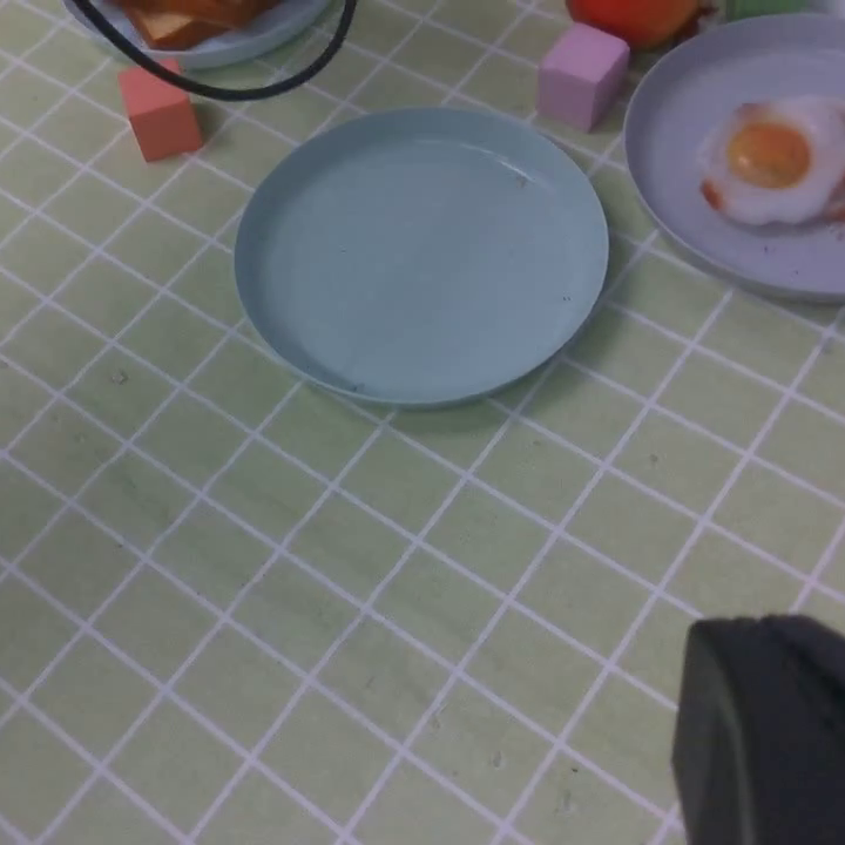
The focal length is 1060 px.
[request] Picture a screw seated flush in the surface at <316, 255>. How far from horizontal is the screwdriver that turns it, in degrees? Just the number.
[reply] 89
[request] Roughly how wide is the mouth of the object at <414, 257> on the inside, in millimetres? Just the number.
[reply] 169
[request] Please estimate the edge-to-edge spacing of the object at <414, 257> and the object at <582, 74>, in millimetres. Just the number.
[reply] 25
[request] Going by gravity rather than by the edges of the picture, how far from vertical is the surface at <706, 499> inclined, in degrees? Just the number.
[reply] 90
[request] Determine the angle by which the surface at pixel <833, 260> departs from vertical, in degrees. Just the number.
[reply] 89
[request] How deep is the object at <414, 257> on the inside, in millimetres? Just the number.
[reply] 14
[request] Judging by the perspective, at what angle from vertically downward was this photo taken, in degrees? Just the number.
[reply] 30
